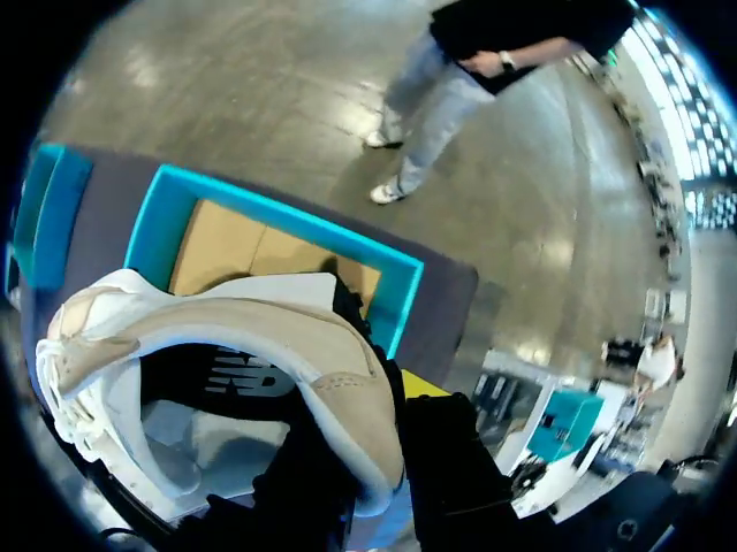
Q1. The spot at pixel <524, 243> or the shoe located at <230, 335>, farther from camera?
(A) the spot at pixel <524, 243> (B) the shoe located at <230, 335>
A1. A

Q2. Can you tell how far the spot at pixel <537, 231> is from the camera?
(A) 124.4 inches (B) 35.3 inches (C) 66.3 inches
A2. C

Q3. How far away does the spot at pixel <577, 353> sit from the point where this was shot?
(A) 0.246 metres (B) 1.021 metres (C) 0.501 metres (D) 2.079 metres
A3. D

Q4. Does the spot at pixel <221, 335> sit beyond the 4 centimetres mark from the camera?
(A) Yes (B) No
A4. A

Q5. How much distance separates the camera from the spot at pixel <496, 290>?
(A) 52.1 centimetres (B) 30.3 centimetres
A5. A

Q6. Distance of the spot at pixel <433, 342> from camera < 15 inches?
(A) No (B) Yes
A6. A

